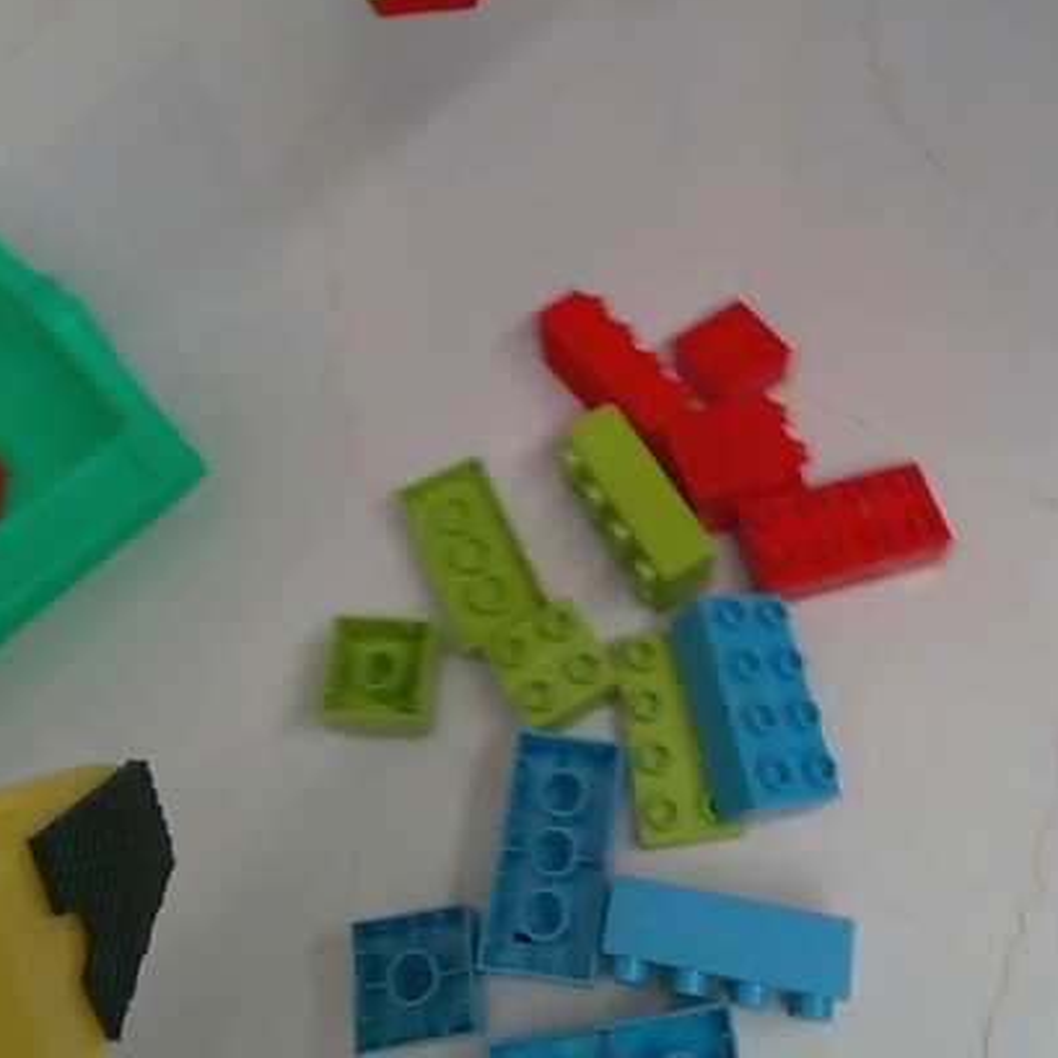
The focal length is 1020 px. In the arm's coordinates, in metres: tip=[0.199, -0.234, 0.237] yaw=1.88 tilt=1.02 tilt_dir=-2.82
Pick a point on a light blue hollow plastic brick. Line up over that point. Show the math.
Light blue hollow plastic brick: pixel (698, 934)
Where the gripper would land: (658, 995)
Error right in the picture ≈ 0.010 m
Error up in the picture ≈ 0.012 m
Picture right, in the arm's axes = (cos(yaw), sin(yaw)) = (cos(1.88), sin(1.88)) = (-0.304, 0.953)
Picture up, in the arm's axes = (-sin(yaw), cos(yaw)) = (-0.953, -0.304)
Move = error right × picture right + error up × picture up = 0.010 × (-0.304, 0.953) + 0.012 × (-0.953, -0.304) = (-0.014, 0.006) m
Goal = tip + move = (0.199, -0.234) + (-0.014, 0.006) = (0.185, -0.228) m
Length of the move = √((-0.014)² + 0.006²) = 0.015 m
Lined up already (within 0.02 m)? 0.015 < 0.02, so yes
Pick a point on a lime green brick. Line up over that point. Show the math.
Lime green brick: pixel (675, 812)
Where the gripper would land: (658, 995)
Error right in the picture ≈ 0.006 m
Error up in the picture ≈ 0.046 m
Picture right, in the arm's axes = (cos(yaw), sin(yaw)) = (cos(1.88), sin(1.88)) = (-0.304, 0.953)
Picture up, in the arm's axes = (-sin(yaw), cos(yaw)) = (-0.953, -0.304)
Move = error right × picture right + error up × picture up = 0.006 × (-0.304, 0.953) + 0.046 × (-0.953, -0.304) = (-0.046, -0.008) m
Goal = tip + move = (0.199, -0.234) + (-0.046, -0.008) = (0.153, -0.242) m
Length of the move = √((-0.046)² + (-0.008)²) = 0.047 m
Lined up already (within 0.02 m)? 0.047 ≥ 0.02, so no
